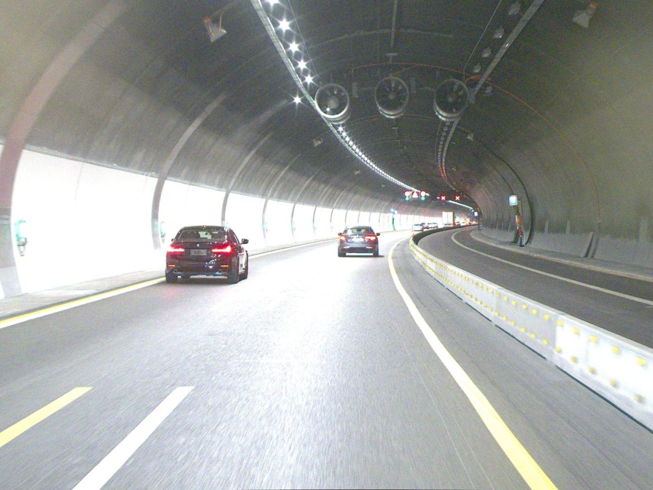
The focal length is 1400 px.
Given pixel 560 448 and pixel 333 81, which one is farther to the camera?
pixel 333 81

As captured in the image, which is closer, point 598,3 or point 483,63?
point 598,3

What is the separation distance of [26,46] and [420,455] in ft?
56.5

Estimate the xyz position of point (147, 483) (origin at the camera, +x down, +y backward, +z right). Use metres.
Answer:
(1.38, -8.14, -1.04)

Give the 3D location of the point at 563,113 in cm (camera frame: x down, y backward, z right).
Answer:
(-521, -5560, 945)

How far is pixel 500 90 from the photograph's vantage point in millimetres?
58576

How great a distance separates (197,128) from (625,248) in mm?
17397

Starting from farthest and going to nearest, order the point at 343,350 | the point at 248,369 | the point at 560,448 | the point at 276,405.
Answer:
the point at 343,350, the point at 248,369, the point at 276,405, the point at 560,448

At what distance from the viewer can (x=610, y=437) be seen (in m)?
9.98

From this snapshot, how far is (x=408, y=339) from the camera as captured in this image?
18.4 m

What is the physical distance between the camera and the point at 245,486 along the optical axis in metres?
8.07

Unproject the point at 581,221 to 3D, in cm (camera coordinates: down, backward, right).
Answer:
(-110, -6697, 1226)

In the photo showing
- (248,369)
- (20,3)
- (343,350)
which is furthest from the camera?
(20,3)

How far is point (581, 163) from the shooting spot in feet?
203

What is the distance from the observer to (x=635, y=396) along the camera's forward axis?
11.0 meters

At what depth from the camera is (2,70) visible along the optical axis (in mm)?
24243

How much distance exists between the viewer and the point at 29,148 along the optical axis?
28.8 meters

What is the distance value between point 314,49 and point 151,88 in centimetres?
1331

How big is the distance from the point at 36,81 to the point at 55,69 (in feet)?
2.83

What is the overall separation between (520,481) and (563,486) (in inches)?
10.6

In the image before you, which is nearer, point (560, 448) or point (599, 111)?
point (560, 448)

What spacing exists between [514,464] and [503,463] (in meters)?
0.11

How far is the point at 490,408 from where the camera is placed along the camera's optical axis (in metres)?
11.6
